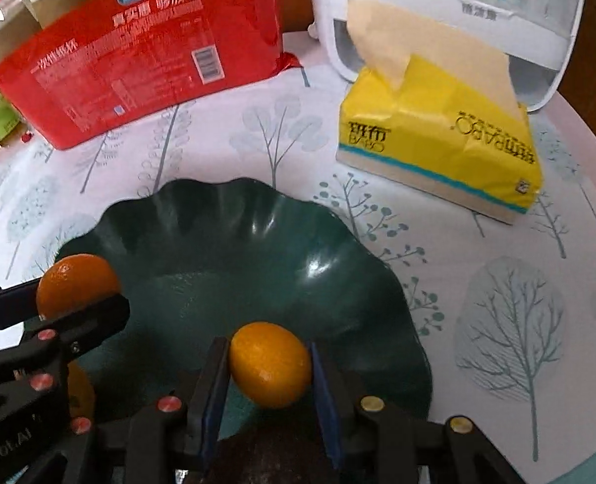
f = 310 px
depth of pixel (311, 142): 8.7in.
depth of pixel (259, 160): 8.5in.
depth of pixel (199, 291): 6.2in.
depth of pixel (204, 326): 5.8in.
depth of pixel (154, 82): 9.2in.
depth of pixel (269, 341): 4.2in.
